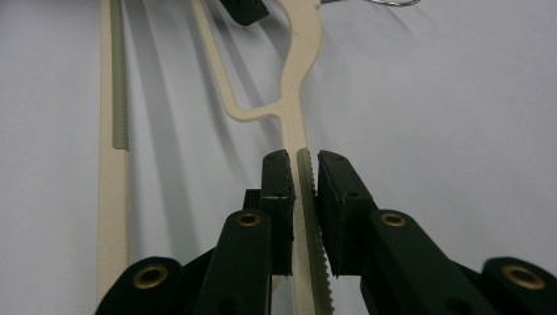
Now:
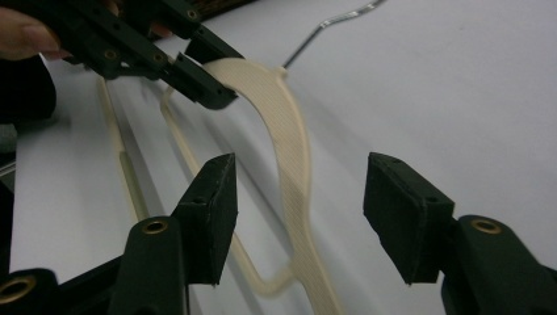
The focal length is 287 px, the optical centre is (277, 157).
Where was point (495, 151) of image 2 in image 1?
[480, 95]
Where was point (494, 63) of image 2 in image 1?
[500, 15]
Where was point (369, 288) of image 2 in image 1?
hidden
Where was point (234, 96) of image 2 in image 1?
moved
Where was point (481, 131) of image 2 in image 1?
[471, 75]
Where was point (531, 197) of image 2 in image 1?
[501, 140]
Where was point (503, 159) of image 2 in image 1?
[486, 103]
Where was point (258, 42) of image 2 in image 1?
out of view
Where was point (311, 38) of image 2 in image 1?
out of view
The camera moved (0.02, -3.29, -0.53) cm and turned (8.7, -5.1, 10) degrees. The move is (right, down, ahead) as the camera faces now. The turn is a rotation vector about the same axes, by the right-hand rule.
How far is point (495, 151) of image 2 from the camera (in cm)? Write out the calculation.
Match in image 1: (480, 95)
Lens distortion: small
Without the rotation = (480, 95) rotated by (-8.7, 5.1, -10) degrees = (503, 99)
Disparity in y = 99 - 151 = -52 px
Pixels from centre = 99 - 157 = -58 px
Depth = (focal length * move down - pixels from centre * move ahead) / disparity = (287 * (-3.29) - (-58) * (-0.53)) / (-52) = (-944.23 - 30.74) / (-52) = -974.97 / (-52) = 18.7 cm
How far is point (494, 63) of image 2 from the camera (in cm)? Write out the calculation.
Match in image 1: (500, 15)
Lens distortion: small
Without the rotation = (500, 15) rotated by (-8.7, 5.1, -10) degrees = (500, 20)
Disparity in y = 20 - 63 = -43 px
Pixels from centre = 20 - 157 = -137 px
Depth = (focal length * move down - pixels from centre * move ahead) / disparity = (287 * (-3.29) - (-137) * (-0.53)) / (-43) = (-944.23 - 72.61) / (-43) = -1016.84 / (-43) = 23.6 cm
